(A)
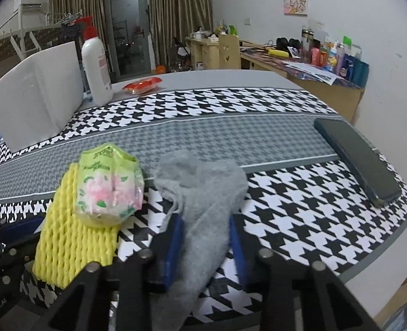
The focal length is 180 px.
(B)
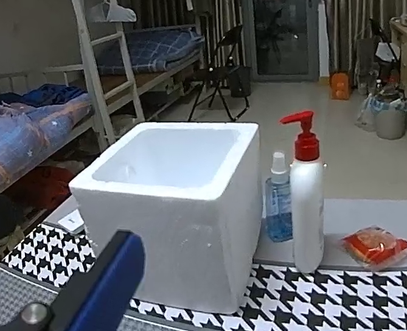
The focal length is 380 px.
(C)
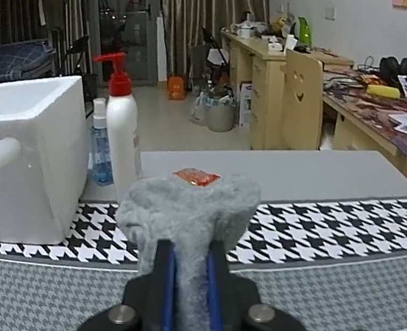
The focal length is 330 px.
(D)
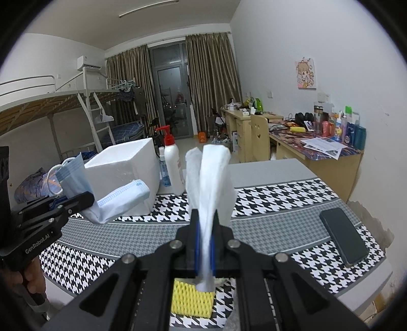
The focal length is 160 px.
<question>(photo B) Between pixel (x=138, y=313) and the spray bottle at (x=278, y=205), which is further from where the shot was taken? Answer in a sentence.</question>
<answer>I think the spray bottle at (x=278, y=205).</answer>
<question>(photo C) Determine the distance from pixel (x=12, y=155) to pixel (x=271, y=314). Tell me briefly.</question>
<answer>Roughly 164 mm in a straight line.</answer>
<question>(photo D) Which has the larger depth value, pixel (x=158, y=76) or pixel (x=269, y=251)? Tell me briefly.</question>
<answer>Looks like pixel (x=158, y=76).</answer>
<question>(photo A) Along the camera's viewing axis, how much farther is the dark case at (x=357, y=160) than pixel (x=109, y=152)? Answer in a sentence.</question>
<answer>The gap is 21 mm.</answer>
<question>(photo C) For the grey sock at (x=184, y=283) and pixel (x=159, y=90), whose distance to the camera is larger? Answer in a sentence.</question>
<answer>Pixel (x=159, y=90) is the more distant one.</answer>
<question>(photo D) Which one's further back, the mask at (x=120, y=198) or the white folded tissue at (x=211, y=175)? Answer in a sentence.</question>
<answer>That would be the mask.</answer>
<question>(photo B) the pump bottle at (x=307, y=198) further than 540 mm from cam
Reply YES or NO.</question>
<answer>NO.</answer>
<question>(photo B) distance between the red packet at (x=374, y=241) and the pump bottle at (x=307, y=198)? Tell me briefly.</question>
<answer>Just about 121 mm.</answer>
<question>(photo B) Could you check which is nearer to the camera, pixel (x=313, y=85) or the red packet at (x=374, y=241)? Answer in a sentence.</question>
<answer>The nearer one is the red packet at (x=374, y=241).</answer>
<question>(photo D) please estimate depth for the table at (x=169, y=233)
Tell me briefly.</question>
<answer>Approximately 319 mm.</answer>
